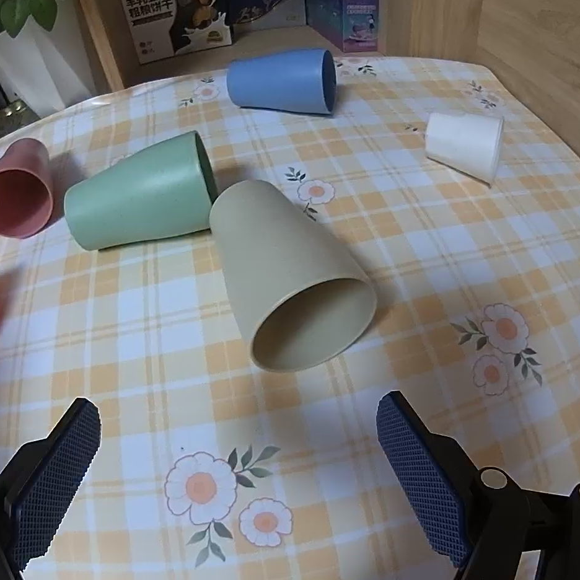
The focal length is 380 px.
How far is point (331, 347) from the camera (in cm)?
21.5
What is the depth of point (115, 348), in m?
0.24
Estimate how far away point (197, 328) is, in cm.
24.1
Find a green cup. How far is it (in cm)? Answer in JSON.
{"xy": [160, 191], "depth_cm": 23.9}
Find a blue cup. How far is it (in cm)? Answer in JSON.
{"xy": [294, 79], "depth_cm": 32.2}
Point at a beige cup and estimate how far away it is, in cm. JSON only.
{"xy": [270, 278], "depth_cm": 17.3}
